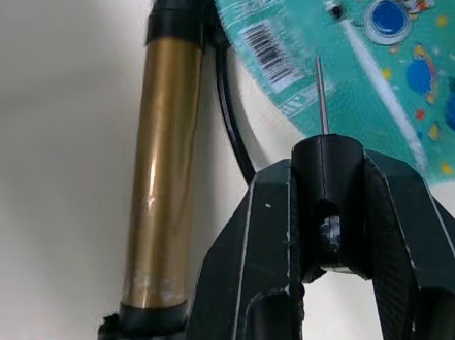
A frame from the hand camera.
The estimated length of the white barcode label is 3.0 cm.
The white barcode label measures 1.3 cm across.
